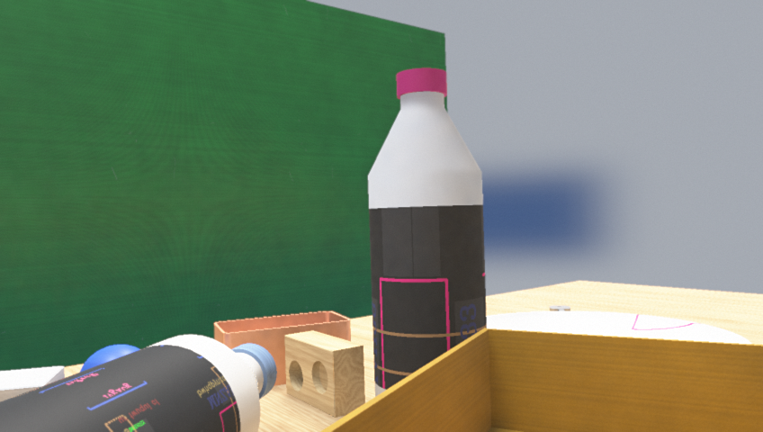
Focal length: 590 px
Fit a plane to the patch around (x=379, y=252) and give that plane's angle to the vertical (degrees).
Approx. 0°.
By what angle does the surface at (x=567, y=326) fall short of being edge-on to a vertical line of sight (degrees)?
Approx. 66°.
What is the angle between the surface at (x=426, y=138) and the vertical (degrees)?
Approx. 28°.
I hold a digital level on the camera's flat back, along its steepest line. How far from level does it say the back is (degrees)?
Approx. 90°.
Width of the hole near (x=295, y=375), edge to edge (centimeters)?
Approx. 1.9 cm.
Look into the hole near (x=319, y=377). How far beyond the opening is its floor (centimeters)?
Approx. 0.5 cm.
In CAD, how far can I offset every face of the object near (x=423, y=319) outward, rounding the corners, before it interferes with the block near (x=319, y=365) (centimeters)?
Approx. 0.6 cm.
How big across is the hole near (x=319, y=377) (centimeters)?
Approx. 1.9 cm.
